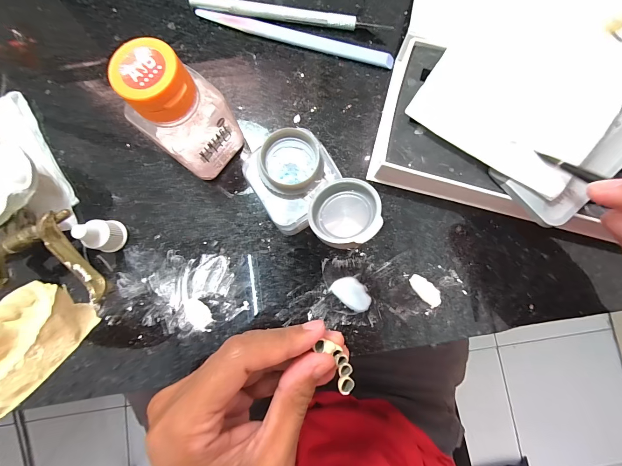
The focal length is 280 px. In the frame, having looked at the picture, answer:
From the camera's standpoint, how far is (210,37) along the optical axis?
0.195m

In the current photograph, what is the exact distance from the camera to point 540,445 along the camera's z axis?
1.026 metres

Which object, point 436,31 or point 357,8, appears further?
point 357,8

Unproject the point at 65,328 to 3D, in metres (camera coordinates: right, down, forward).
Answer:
(-0.107, 0.042, 0.122)

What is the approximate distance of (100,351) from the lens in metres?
0.171

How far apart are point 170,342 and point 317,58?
0.211 m

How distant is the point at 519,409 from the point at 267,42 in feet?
4.792

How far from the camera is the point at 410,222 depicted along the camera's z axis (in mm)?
182

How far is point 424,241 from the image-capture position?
0.181 m

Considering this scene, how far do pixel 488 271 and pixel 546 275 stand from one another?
3.7 cm

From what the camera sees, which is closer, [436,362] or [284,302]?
[284,302]

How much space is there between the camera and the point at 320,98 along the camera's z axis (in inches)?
7.54

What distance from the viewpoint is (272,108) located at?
19.0 cm

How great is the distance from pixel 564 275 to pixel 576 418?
1.258 m

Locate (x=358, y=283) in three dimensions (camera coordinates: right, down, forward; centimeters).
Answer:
(3.0, 3.2, 17.7)

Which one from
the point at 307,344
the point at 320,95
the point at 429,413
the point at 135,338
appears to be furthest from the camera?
the point at 429,413

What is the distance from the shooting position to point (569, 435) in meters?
0.978

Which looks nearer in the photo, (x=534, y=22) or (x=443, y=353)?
(x=534, y=22)

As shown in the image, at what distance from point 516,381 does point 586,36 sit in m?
1.317

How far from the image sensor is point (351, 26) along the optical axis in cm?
19.1

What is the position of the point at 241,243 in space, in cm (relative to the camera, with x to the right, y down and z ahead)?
(-4.5, 0.7, 17.9)

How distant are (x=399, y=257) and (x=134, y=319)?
0.560ft

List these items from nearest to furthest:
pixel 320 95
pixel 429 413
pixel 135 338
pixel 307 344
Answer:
1. pixel 307 344
2. pixel 135 338
3. pixel 320 95
4. pixel 429 413
